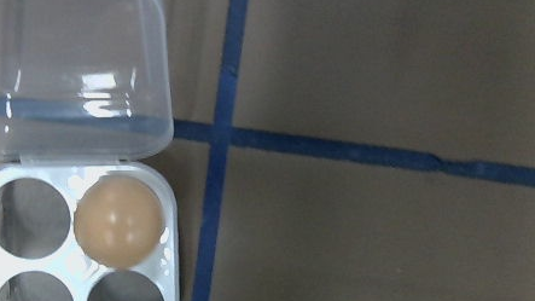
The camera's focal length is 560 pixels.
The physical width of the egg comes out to 4.0 cm.
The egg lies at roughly 24.8 cm from the camera.
